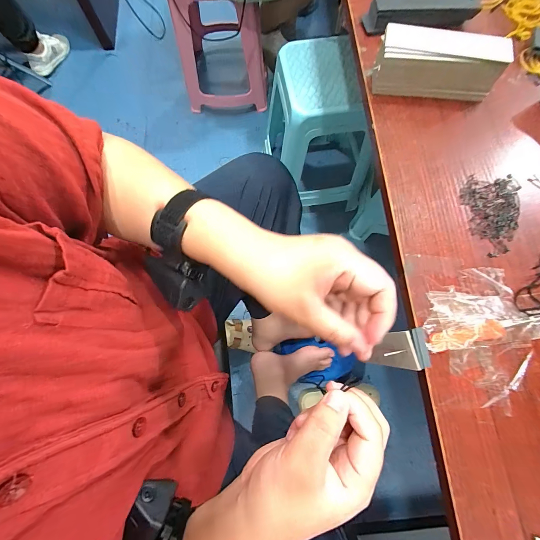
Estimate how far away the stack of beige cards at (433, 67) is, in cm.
29.5
